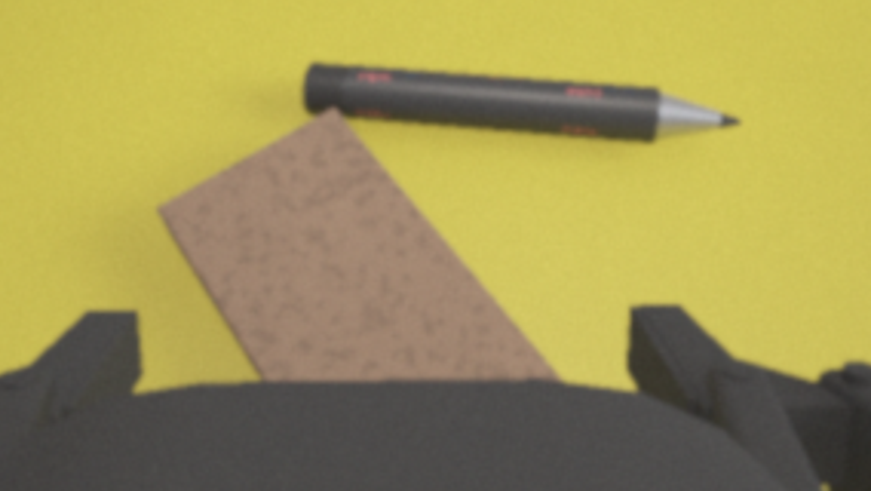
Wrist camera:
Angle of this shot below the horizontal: 59°
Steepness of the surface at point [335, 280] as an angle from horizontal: 0°
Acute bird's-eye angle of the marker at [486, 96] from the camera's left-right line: 8°
